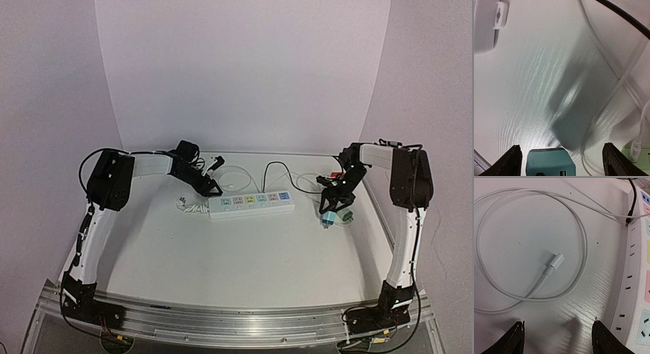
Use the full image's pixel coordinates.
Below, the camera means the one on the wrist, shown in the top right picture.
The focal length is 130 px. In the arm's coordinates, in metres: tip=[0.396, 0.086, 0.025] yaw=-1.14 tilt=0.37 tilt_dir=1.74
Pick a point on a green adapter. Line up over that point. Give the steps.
Green adapter: at (646, 157)
Going straight down, the gripper lands at: (571, 132)
Offset right in the image ≈ 0.075 m
Offset up in the image ≈ -0.006 m
Image right, in the arm's axes = (cos(yaw), sin(yaw)) = (cos(-1.14), sin(-1.14)) = (0.418, -0.909)
Image up, in the arm's axes = (-sin(yaw), cos(yaw)) = (0.909, 0.418)
Move = offset right × image right + offset up × image up = 0.075 × (0.418, -0.909) + (-0.006) × (0.909, 0.418) = (0.026, -0.071) m
New position = tip + move = (0.396, 0.086) + (0.026, -0.071) = (0.422, 0.015) m
Length of the move = √(0.026² + (-0.071)²) = 0.076 m
Lined up before moving (within 0.02 m)? 0.076 ≥ 0.02, so no
